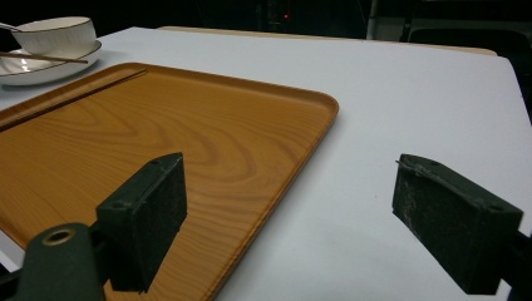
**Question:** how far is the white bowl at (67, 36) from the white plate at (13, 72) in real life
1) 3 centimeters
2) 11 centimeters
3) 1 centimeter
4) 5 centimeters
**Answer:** 2) 11 centimeters

